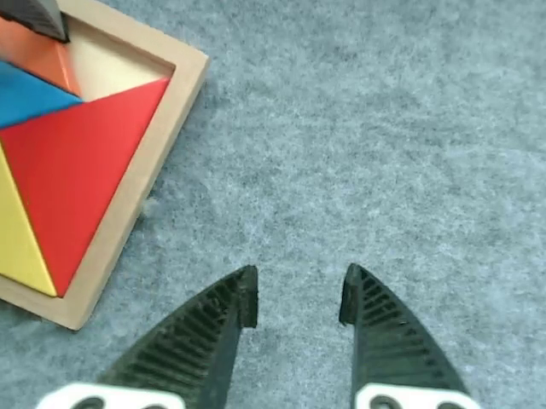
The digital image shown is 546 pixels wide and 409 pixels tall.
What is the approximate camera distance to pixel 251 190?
0.529 feet

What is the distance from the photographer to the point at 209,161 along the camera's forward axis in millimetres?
163

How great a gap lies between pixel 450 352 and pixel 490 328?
0.061ft

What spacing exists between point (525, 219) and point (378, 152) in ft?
0.216

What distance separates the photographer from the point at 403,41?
0.170 meters

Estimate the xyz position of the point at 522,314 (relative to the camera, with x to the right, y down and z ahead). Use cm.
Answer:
(9.5, 4.4, 15.3)

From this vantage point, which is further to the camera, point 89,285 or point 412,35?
point 412,35

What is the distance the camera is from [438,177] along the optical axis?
16.2 cm

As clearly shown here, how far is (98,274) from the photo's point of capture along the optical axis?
149mm

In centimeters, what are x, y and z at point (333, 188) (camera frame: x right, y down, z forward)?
(2.1, -0.7, 16.1)

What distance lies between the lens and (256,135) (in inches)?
6.48

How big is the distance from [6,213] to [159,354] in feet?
0.348

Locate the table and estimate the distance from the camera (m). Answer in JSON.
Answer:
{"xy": [384, 128], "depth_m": 0.165}

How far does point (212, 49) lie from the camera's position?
17.0 cm

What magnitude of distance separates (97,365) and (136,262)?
42 mm

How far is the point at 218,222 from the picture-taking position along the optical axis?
0.160m
